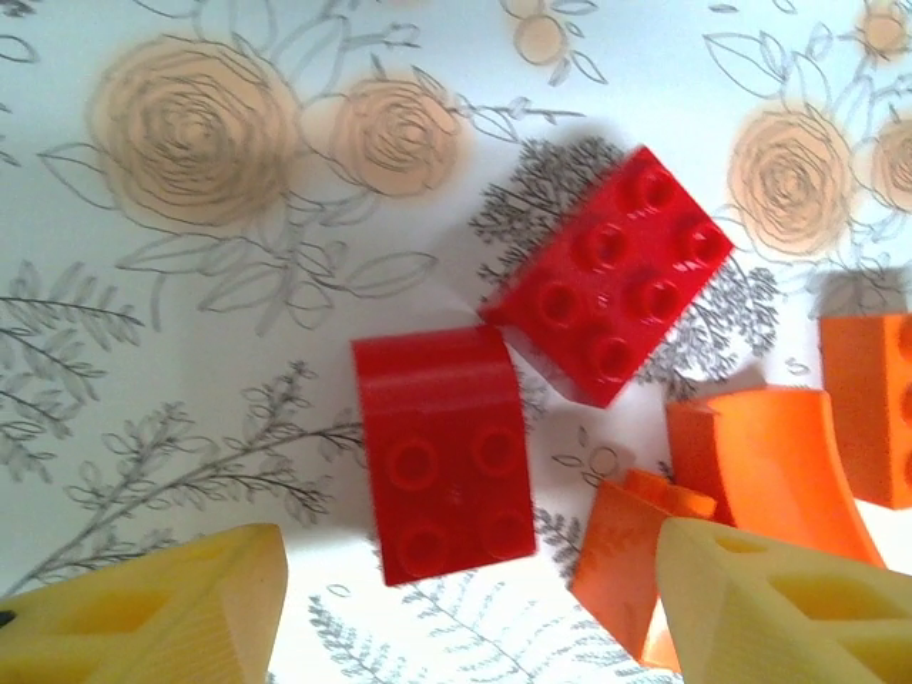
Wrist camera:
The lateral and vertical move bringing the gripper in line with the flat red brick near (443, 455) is 0.5 centimeters to the left and 0.8 centimeters up.
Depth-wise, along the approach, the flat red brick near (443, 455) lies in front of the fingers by 1.5 centimeters.
